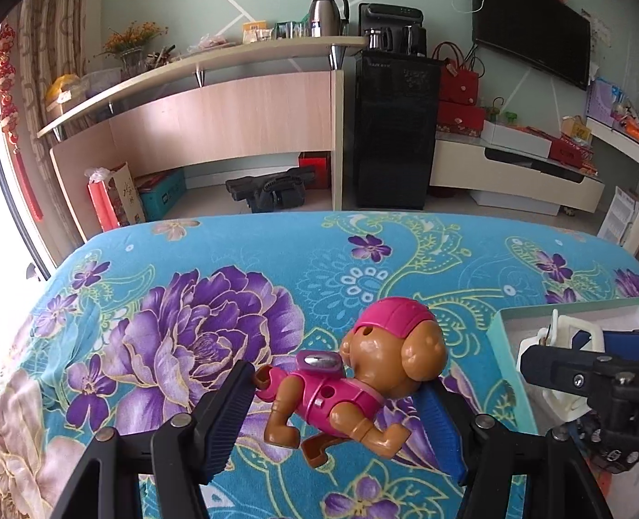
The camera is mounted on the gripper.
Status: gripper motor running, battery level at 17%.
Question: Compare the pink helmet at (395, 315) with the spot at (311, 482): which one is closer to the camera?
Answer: Should be the pink helmet at (395, 315).

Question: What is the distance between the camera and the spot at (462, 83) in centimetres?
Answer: The depth is 107.4 cm.

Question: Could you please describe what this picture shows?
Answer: A brown and pink toy dog is between two black gripper fingers above a blue floral cloth, with a desk, a black refrigerator and a wall-mounted screen in the background.

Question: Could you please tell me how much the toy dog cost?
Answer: I'm sorry, but I can't tell the toy's price from a photo.

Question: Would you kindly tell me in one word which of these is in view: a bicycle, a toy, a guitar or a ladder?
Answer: Toy

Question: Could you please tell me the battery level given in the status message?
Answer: The battery level is 17%.

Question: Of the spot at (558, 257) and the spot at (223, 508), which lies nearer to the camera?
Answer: It's the spot at (223, 508).

